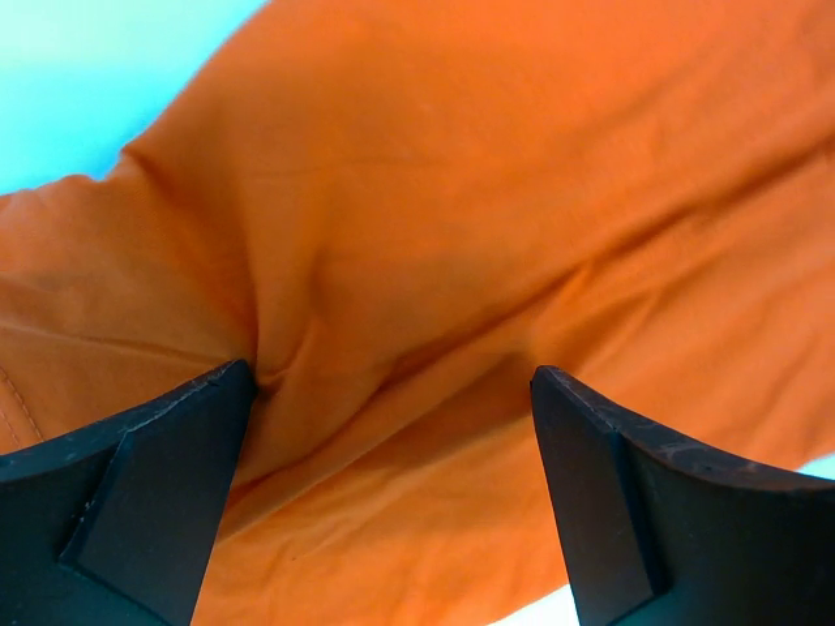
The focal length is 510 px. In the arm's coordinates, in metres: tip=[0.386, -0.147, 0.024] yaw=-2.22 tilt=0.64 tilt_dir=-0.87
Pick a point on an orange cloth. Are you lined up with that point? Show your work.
Orange cloth: pixel (407, 202)
Spot straight below the gripper: (388, 374)
Gap right in the picture ≈ 0.007 m
Gap up in the picture ≈ 0.049 m
Picture right, in the arm's axes = (cos(yaw), sin(yaw)) = (cos(-2.22), sin(-2.22)) = (-0.605, -0.797)
Picture up, in the arm's axes = (-sin(yaw), cos(yaw)) = (0.797, -0.605)
Move = gap right × picture right + gap up × picture up = 0.007 × (-0.605, -0.797) + 0.049 × (0.797, -0.605) = (0.035, -0.035) m
New position = tip + move = (0.386, -0.147) + (0.035, -0.035) = (0.421, -0.182) m
Length of the move = √(0.035² + (-0.035)²) = 0.049 m
Lined up (within 0.02 m)? 0.049 ≥ 0.02, so no
